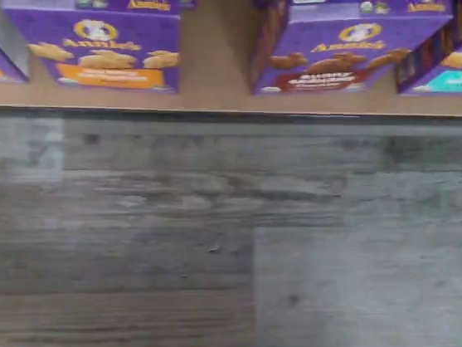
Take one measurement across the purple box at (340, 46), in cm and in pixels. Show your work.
Real size ≈ 15.5 cm
Endpoints: (256, 46), (415, 46)
Size in the image = 415 − 256 = 159 px
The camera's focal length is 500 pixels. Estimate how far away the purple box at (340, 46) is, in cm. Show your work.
Depth = focal length × real size / size in the image = 500 × 15.5 / 159 = 48.7 cm
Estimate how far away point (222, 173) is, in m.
0.66
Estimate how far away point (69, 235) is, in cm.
63.7
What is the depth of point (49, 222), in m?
0.64
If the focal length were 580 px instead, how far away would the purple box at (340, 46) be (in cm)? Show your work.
Depth = focal length × real size / size in the image = 580 × 15.5 / 159 = 56.5 cm
